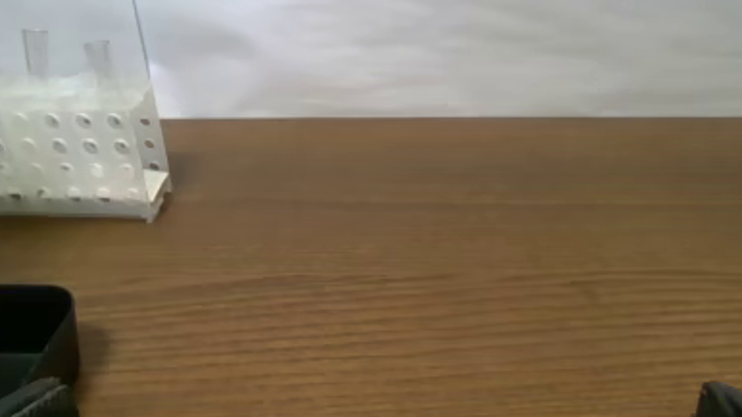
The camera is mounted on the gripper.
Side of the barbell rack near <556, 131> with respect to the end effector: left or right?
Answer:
not in the image
Give the pixel coordinates of a white rack.
Answer:
<24, 162>
